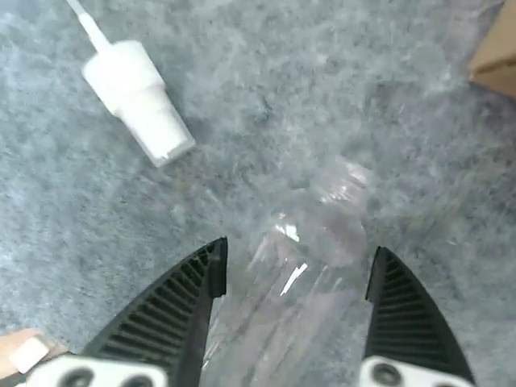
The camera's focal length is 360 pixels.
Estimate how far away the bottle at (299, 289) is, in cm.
14.7
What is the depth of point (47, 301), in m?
0.162
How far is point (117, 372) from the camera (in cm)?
7.3
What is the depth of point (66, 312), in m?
0.162
